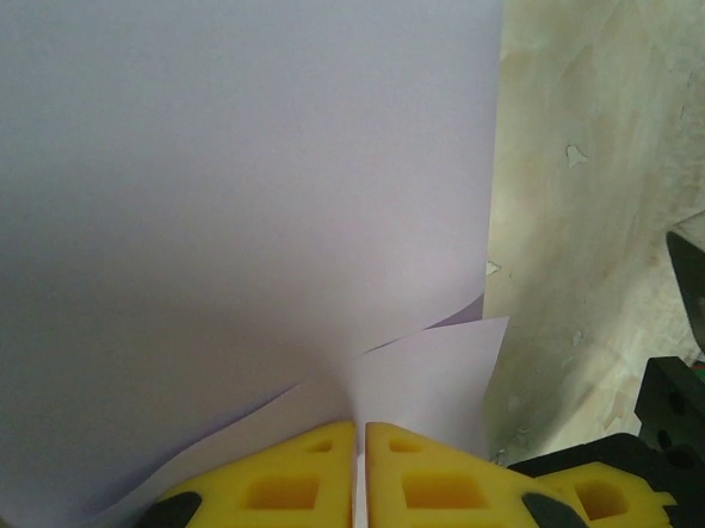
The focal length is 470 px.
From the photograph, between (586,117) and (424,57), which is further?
(586,117)

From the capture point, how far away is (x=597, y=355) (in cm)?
19.9

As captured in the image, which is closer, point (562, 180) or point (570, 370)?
point (562, 180)

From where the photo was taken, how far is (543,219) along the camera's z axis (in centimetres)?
13.5

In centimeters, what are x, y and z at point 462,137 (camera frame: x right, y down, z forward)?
(2.3, -2.7, 10.1)

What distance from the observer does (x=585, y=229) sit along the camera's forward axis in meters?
0.159

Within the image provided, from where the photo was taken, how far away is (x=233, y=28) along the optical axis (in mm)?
62

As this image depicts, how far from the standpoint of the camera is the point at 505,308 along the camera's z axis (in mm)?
131

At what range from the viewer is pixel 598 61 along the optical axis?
14.0 cm

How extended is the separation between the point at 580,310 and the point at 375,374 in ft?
0.364

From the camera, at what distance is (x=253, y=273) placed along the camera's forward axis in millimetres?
71

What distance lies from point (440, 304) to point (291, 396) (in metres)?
0.043

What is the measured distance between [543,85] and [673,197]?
6.25 inches

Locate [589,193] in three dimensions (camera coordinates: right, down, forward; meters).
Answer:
(0.079, -0.024, 0.156)

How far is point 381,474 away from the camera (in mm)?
69

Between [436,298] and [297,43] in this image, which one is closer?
[297,43]

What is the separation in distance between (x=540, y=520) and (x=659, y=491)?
7.7 cm
